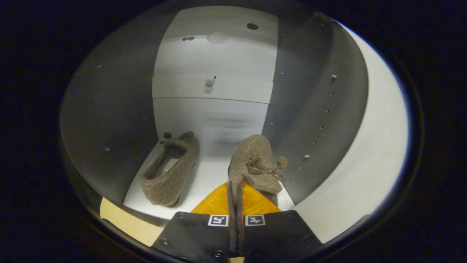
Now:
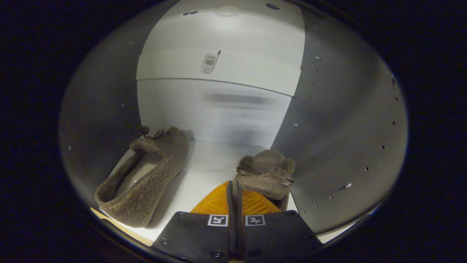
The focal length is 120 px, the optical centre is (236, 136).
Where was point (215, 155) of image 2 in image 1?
[218, 151]
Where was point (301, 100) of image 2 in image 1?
[274, 105]
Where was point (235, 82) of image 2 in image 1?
[227, 99]
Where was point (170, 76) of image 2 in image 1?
[180, 96]
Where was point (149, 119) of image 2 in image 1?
[163, 128]
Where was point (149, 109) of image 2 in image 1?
[164, 121]
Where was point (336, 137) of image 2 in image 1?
[296, 128]
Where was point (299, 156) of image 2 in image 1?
[277, 145]
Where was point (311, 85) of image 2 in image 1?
[280, 95]
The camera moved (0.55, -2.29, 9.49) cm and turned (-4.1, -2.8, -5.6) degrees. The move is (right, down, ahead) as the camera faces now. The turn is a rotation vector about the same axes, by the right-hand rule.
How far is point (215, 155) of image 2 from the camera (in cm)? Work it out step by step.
In image 1: (218, 151)
Lens distortion: small
Corrected for the turn = (218, 151) rotated by (4.1, 2.8, 5.6) degrees = (223, 141)
Parallax in y = 141 - 155 = -14 px
Pixels from centre = 141 - 136 = 5 px
Depth = (focal length · move down - pixels from centre · move ahead) / parallax = (120 · (-2.29) - 5 · 9.49) / (-14) = (-274.8 - 47.45) / (-14) = -322.25 / (-14) = 23.0 cm
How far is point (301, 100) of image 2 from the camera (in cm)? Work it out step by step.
In image 1: (274, 105)
Lens distortion: too large to triangulate
Estimated depth ≈ 18.5 cm
